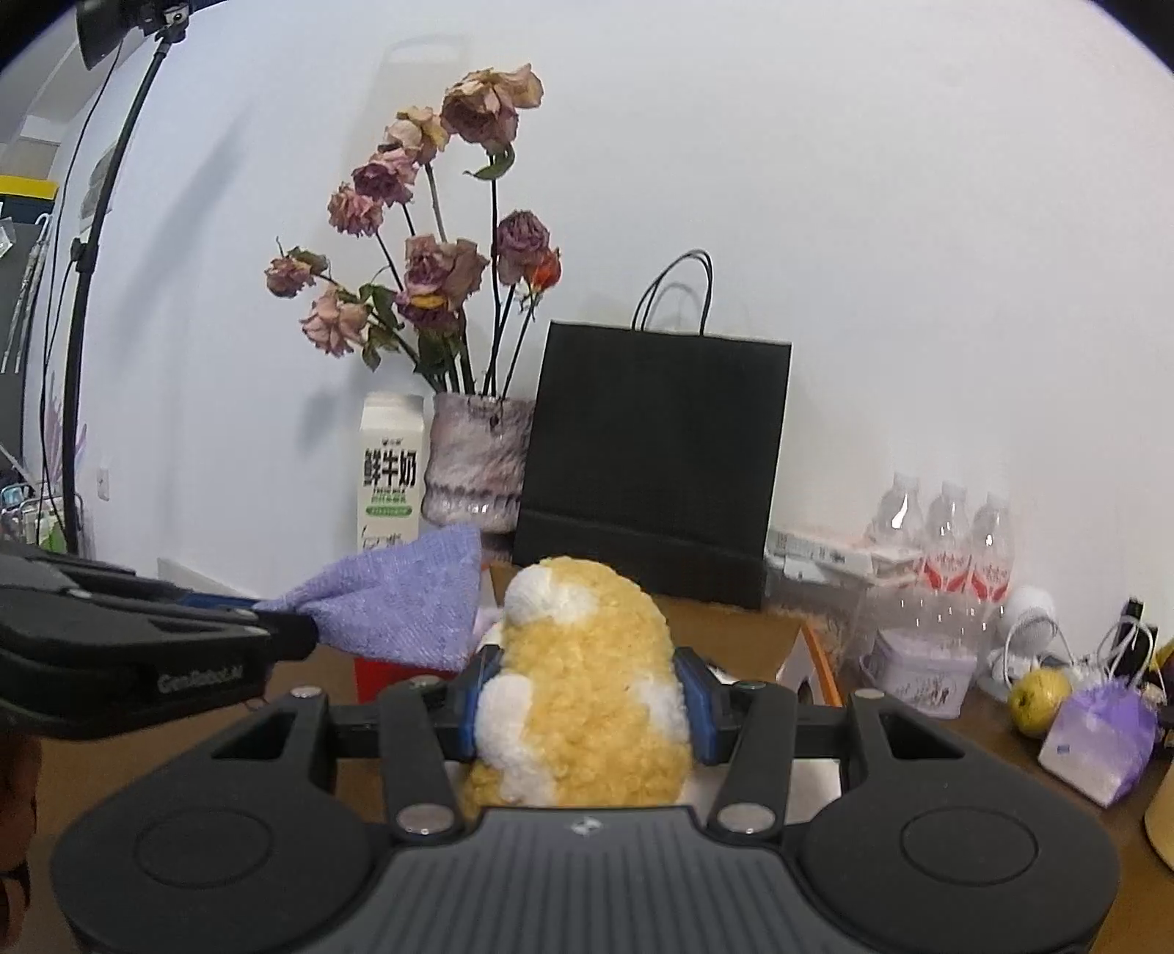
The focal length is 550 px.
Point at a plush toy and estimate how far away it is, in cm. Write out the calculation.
Position in the image: (579, 682)
Endpoints: (492, 680), (680, 684)
Apparent size = √((680 − 492)² + (684 − 680)²) = 188 px
True size ≈ 4.1 cm
Distance from the camera = focal length × true size ÷ apparent size = 550 × 4.1 ÷ 188 = 12.0 cm
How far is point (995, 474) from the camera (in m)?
0.511
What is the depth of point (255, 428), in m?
0.832
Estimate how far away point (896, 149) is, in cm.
47.6
